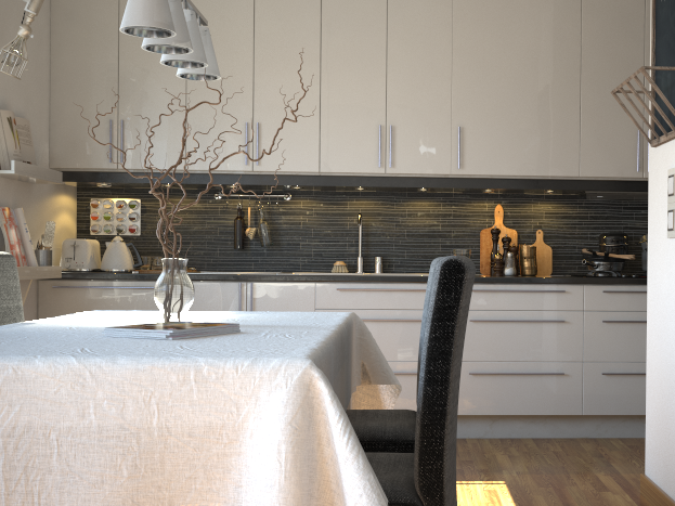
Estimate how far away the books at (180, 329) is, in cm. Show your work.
Endpoints: (105, 330), (240, 330)
Physical size ≈ 33.1 cm
Size in pixels = 240 − 105 = 135 px
Focal length ≈ 960 px
Distance = focal length × physical size / size in pixels = 960 × 33.1 / 135 = 235.4 cm
